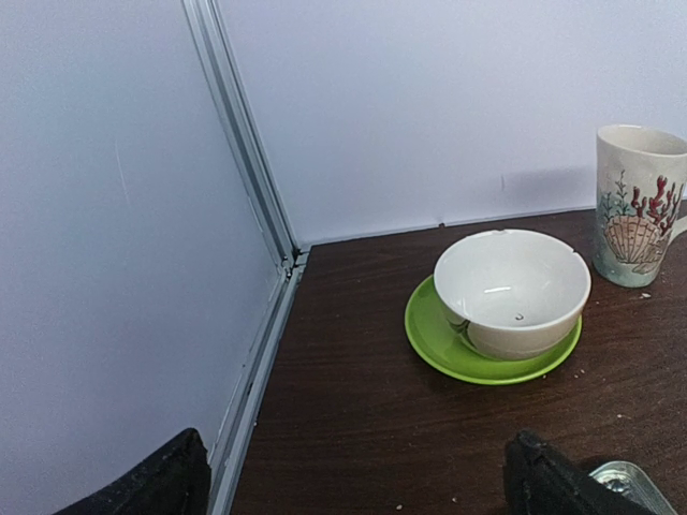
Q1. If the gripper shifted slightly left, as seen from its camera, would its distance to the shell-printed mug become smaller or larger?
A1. Larger.

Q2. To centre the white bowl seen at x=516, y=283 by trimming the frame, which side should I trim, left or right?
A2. Left.

